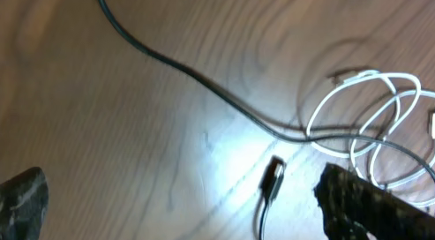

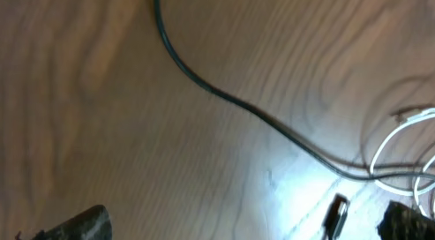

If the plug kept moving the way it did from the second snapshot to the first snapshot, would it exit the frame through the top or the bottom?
The top
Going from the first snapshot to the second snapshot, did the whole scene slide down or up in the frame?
Down
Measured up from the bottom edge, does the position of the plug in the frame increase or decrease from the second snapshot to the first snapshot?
Increase
